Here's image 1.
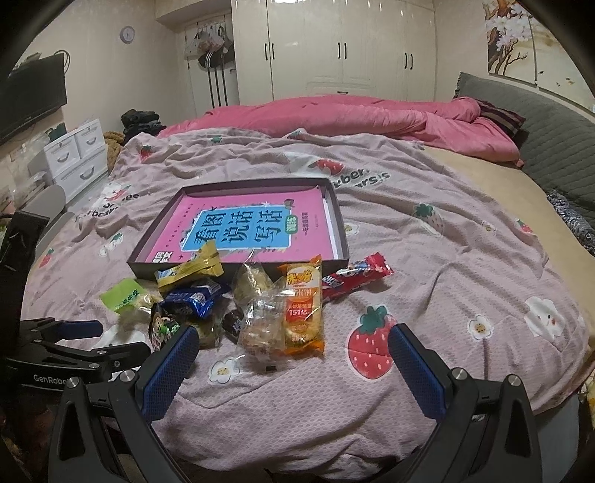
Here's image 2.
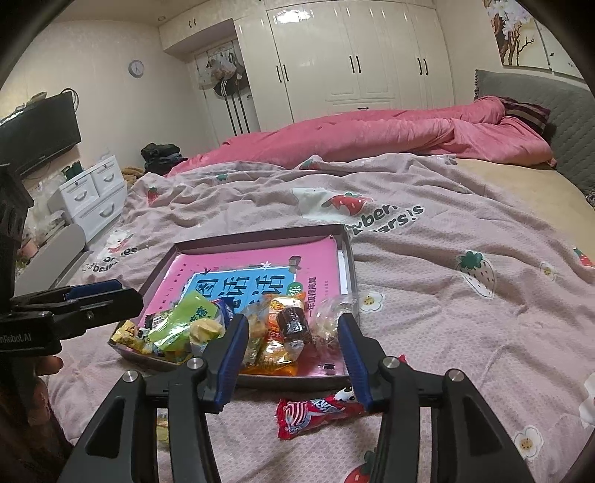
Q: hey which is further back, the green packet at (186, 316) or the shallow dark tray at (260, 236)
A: the shallow dark tray
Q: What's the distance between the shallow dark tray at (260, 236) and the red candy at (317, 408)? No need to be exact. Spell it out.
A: twenty-seven centimetres
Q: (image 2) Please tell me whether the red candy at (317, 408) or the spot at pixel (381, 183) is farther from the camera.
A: the spot at pixel (381, 183)
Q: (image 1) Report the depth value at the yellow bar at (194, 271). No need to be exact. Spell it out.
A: twenty-two centimetres
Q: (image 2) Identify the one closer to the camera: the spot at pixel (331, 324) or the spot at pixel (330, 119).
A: the spot at pixel (331, 324)
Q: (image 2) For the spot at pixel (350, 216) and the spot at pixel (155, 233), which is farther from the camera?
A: the spot at pixel (155, 233)
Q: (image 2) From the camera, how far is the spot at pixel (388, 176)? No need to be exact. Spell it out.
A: forty-four centimetres
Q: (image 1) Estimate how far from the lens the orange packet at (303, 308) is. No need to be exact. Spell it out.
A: twenty-one centimetres
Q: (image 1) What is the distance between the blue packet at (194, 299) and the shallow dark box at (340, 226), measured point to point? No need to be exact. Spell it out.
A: twenty-one centimetres
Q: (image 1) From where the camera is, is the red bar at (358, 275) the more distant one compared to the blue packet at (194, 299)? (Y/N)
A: Y
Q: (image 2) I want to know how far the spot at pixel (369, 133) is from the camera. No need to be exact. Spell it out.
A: sixty-four centimetres
